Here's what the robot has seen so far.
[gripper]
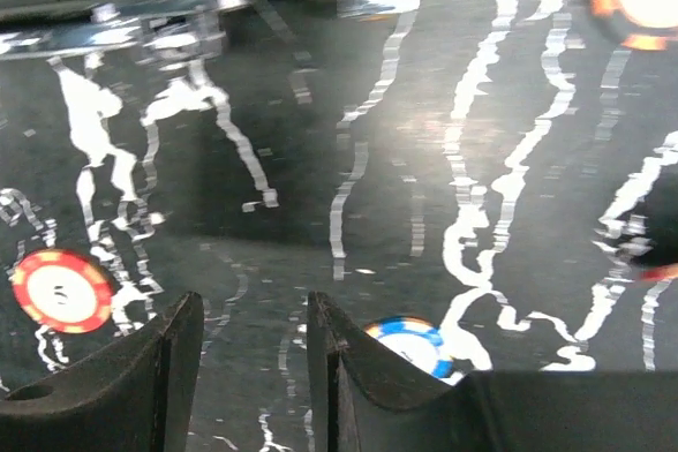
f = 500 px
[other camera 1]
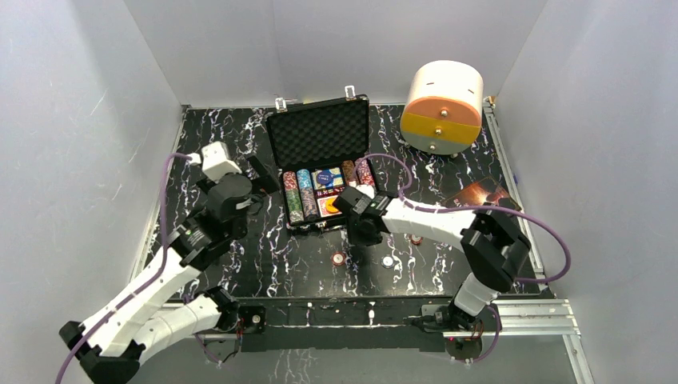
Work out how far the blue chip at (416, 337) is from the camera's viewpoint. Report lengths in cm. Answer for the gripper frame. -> 19.8
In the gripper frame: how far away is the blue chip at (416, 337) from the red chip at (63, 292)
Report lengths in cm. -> 14.3
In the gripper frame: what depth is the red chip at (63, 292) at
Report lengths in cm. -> 20.1
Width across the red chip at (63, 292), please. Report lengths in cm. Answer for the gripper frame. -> 4.0
